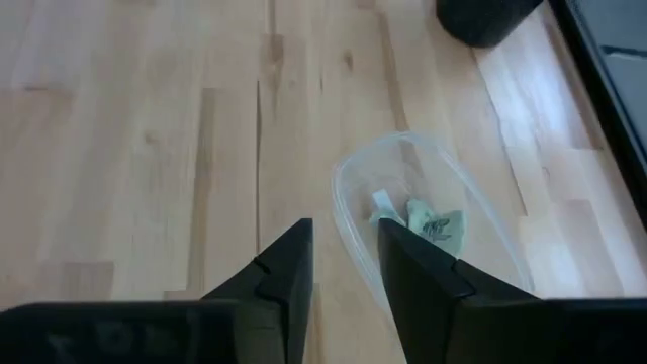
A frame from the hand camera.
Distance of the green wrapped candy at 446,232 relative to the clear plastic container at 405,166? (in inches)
2.6 inches
